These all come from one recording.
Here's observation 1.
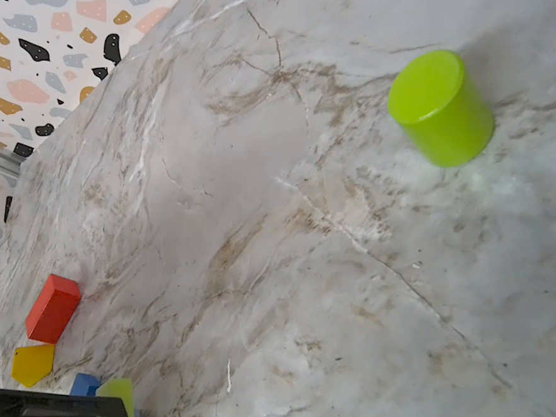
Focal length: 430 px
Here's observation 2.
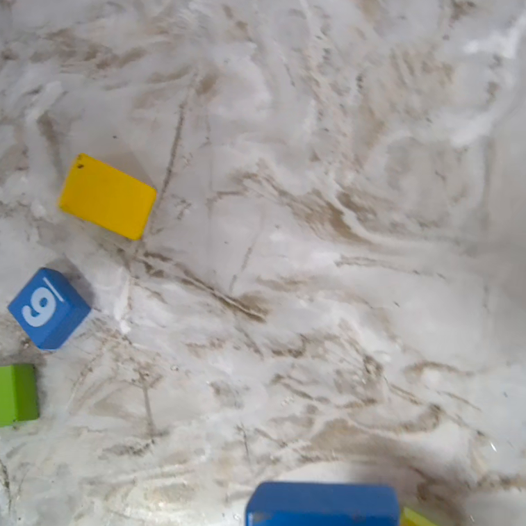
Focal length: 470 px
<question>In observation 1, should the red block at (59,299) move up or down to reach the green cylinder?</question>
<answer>Up</answer>
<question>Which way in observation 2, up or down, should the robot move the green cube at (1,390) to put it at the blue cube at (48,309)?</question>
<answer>Up</answer>
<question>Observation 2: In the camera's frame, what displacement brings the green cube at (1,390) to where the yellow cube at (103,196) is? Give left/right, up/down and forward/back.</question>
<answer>Right: 0.056 m, up: 0.096 m, back: 0.003 m</answer>
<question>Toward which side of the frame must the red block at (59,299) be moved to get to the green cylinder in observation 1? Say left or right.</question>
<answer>Right</answer>
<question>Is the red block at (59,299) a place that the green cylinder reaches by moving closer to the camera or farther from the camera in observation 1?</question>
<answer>Farther</answer>
